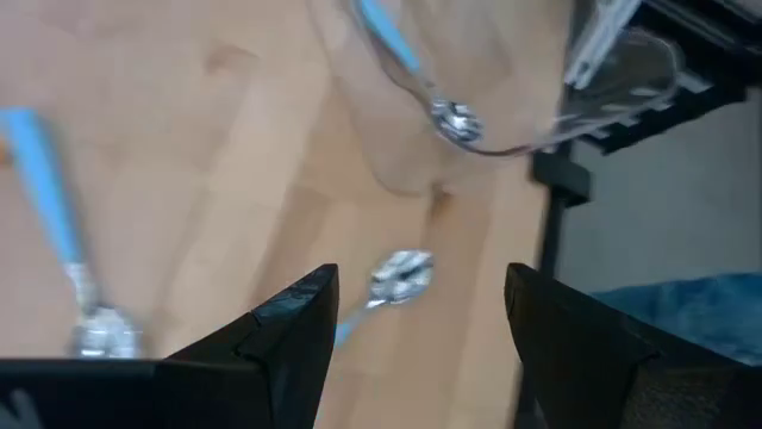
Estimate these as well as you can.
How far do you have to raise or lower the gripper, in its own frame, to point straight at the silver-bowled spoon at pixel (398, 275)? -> down 62 millimetres
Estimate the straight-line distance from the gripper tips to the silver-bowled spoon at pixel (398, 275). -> 134 millimetres
